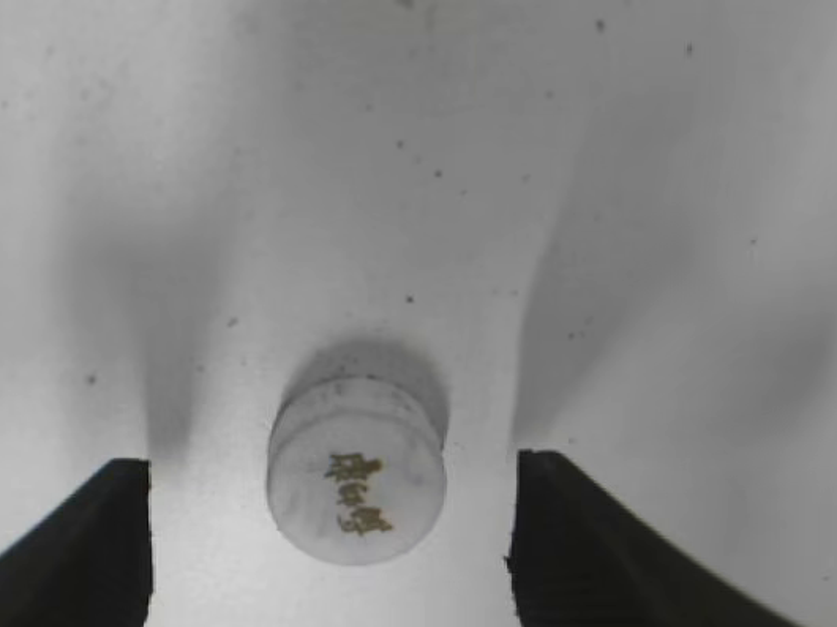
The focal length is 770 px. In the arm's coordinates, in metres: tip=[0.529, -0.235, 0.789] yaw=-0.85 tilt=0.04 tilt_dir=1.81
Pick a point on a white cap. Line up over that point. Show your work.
White cap: at (357, 476)
Where the gripper would land: (337, 511)
Error right in the picture ≈ 0.003 m
Error up in the picture ≈ 0.007 m
Picture right, in the arm's axes = (cos(yaw), sin(yaw)) = (cos(-0.85), sin(-0.85)) = (0.660, -0.751)
Picture up, in the arm's axes = (-sin(yaw), cos(yaw)) = (0.751, 0.660)
Move = error right * picture right + error up * picture up = 0.003 * (0.660, -0.751) + 0.007 * (0.751, 0.660) = (0.007, 0.002) m
Target = tip + move = (0.529, -0.235) + (0.007, 0.002) = (0.536, -0.233) m
Distance to move = sqrt(0.007^2 + 0.002^2) = 0.007 m
Lined up already (within 0.02 m)? 0.007 < 0.02, so yes
